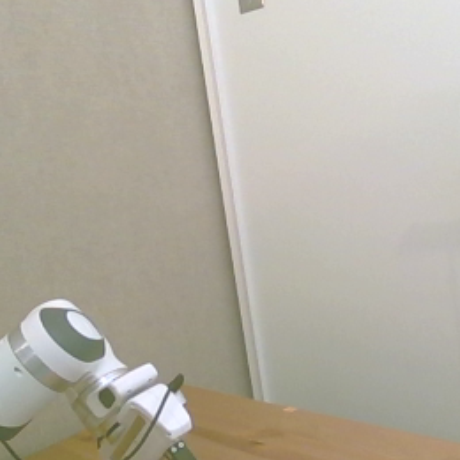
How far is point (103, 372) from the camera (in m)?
0.88
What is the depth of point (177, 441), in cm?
84.5
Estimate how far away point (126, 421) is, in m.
0.86
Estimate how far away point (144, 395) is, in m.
0.83
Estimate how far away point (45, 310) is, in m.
0.81
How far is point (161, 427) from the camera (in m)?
0.81
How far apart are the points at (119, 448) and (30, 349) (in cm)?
19.3
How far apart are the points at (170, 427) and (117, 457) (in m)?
0.15
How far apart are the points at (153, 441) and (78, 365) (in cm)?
12.7
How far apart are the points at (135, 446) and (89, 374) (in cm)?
10.7
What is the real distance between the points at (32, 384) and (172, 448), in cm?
17.7
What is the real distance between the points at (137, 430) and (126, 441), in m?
0.04
